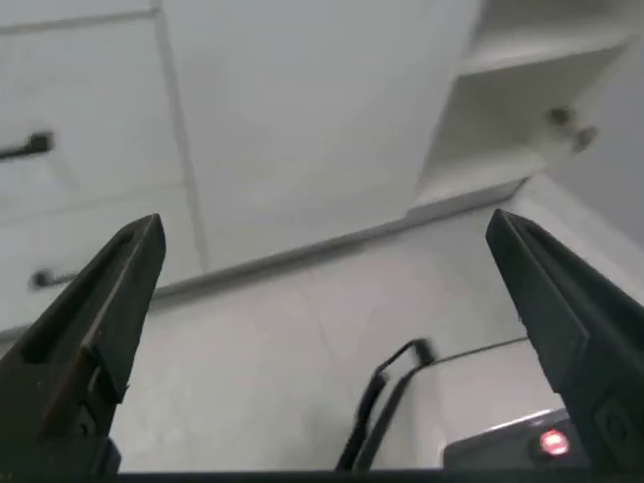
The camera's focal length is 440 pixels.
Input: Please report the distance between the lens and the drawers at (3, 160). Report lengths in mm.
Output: 442 millimetres from the camera.
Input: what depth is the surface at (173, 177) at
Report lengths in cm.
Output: Close to 55.0 centimetres.
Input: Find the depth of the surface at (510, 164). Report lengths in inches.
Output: I'd say 38.5 inches.
